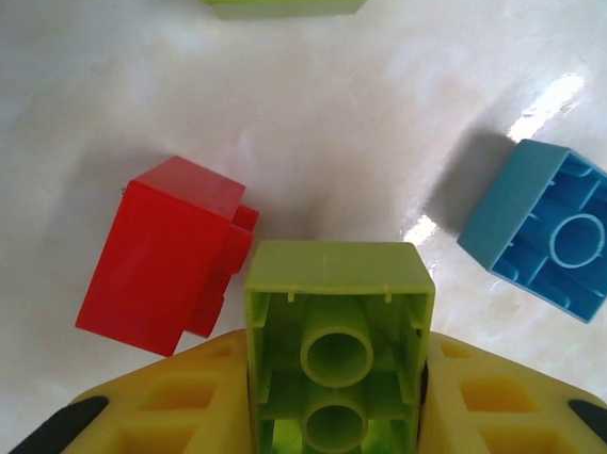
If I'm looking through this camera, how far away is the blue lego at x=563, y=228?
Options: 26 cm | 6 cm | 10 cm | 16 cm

10 cm

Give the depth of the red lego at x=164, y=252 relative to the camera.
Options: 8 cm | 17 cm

8 cm

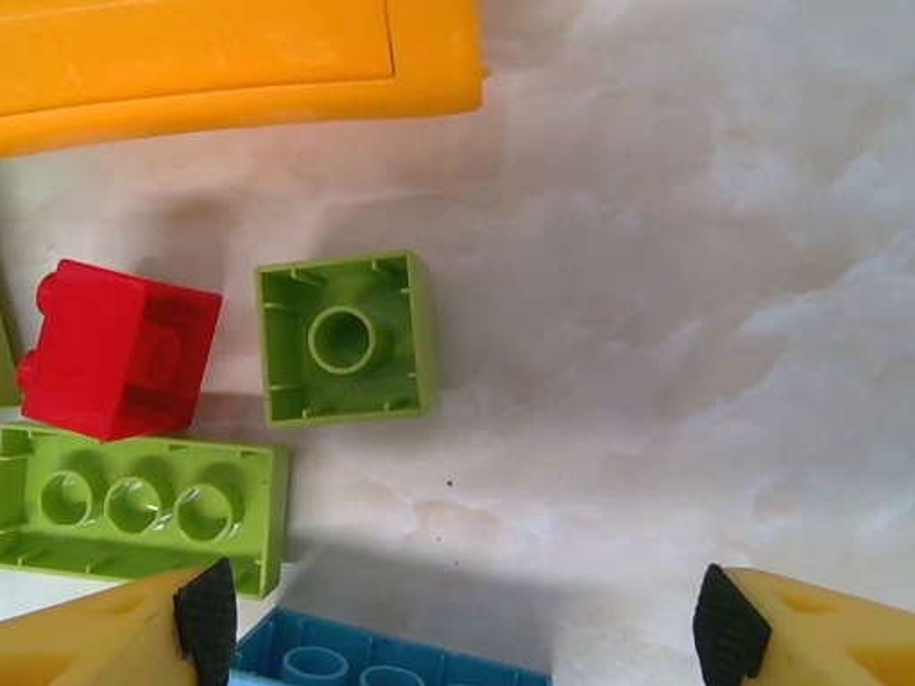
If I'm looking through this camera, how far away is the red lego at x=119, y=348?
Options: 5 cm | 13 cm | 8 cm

13 cm

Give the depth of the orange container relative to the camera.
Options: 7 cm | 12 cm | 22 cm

12 cm

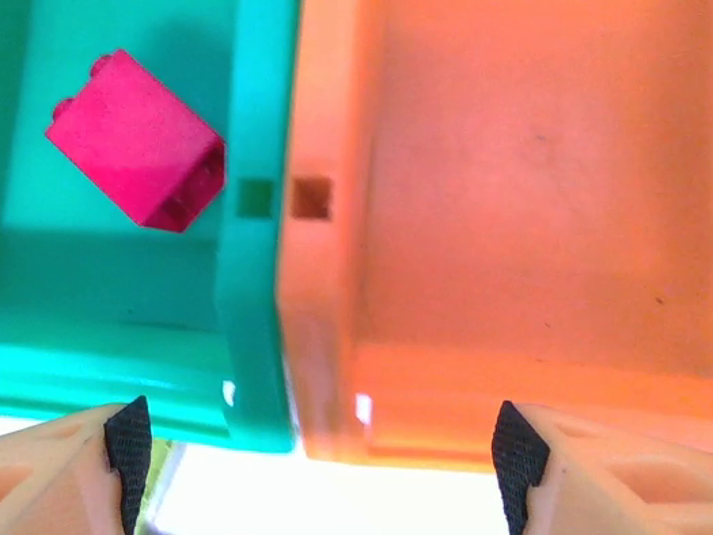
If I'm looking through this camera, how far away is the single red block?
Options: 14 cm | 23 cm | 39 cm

14 cm

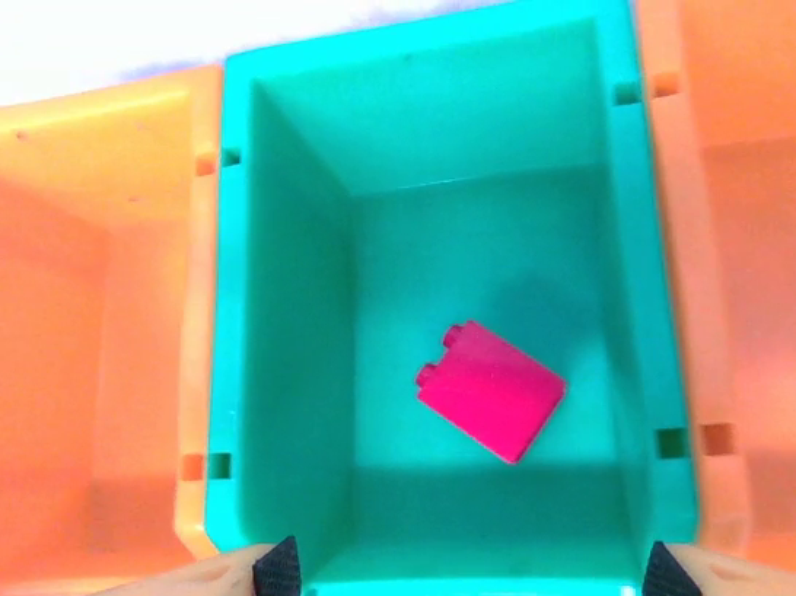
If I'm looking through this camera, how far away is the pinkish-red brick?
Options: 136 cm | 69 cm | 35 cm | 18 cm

18 cm

